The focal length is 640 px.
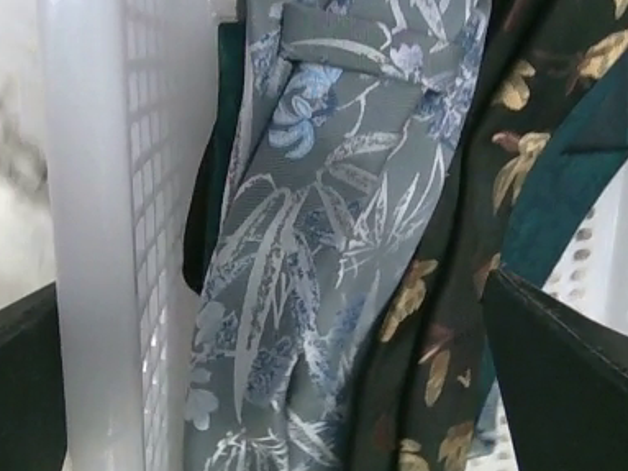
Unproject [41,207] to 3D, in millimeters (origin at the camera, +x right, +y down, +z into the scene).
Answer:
(-93, -10, 220)

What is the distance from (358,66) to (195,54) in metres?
0.07

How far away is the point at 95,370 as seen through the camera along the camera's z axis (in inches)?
4.76

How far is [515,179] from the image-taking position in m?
0.19

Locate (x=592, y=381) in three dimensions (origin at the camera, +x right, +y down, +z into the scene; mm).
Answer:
(40, 21, 92)

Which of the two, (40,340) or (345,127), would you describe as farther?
(345,127)

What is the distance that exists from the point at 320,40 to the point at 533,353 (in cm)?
8.7

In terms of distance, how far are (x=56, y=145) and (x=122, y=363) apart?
4.3cm

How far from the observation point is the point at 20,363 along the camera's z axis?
0.11 metres

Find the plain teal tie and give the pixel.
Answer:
(576,205)

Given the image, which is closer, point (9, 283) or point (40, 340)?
point (40, 340)

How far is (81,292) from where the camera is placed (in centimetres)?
11.5

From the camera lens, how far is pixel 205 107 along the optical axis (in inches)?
8.34

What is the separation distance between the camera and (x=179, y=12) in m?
0.20

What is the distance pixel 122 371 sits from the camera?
0.12 meters

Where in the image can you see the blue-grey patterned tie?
[317,263]

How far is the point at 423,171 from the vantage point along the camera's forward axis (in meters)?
0.16

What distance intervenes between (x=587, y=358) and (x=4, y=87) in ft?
0.62

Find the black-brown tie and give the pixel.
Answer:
(538, 115)
